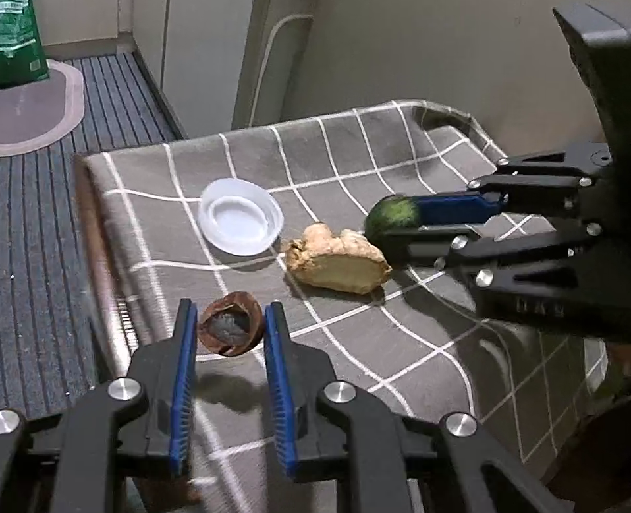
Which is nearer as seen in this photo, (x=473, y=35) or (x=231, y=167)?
(x=231, y=167)

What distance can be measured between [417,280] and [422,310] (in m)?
0.022

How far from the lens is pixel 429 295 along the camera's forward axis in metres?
0.201

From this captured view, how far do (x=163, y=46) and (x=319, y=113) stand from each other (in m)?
0.595

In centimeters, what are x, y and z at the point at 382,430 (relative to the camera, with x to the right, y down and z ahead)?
(1.4, 3.4, 7.5)

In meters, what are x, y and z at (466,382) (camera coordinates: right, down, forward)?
(0.064, 0.052, 0.154)

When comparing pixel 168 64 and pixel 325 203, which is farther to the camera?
pixel 168 64

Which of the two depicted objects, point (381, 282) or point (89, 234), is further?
point (381, 282)

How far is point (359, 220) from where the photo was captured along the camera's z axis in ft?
0.739

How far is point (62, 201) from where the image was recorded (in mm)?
709

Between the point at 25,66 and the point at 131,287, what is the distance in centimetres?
122.7

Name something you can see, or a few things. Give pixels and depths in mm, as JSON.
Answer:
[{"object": "round green stub", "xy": [388, 217], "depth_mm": 202}]

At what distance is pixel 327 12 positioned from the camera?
1.521 feet

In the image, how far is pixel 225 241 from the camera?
0.597 ft

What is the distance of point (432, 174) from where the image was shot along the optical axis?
0.907 feet

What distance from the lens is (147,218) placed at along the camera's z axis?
16.2cm

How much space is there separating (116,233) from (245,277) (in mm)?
59

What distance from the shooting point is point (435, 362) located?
0.155 meters
